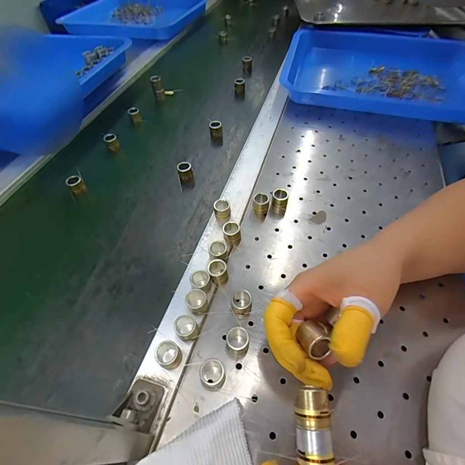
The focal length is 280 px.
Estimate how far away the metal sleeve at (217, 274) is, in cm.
29.7
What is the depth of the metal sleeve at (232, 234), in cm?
32.9
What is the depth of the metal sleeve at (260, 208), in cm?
35.5
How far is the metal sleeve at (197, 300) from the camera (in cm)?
28.1
